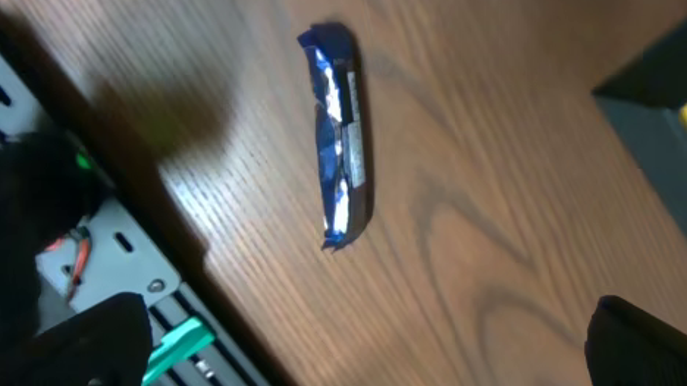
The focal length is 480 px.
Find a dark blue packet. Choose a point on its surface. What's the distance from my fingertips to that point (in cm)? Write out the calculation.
Where the fingertips would meet: at (359, 321), depth ≈ 9.5 cm
Dark blue packet: at (326, 43), depth ≈ 29.3 cm
Ahead = object depth − fingertip depth = 29.3 − 9.5 = 19.8 cm
Right of the fingertips ≈ -2.2 cm
Down from the fingertips ≈ -10.1 cm
Total distance = √(ahead² + right² + down²) = √(19.8² + (-2.2)² + (-10.1)²) = 22.3 cm
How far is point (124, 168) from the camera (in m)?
0.317
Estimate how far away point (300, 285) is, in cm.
34.7
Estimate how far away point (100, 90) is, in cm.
30.4
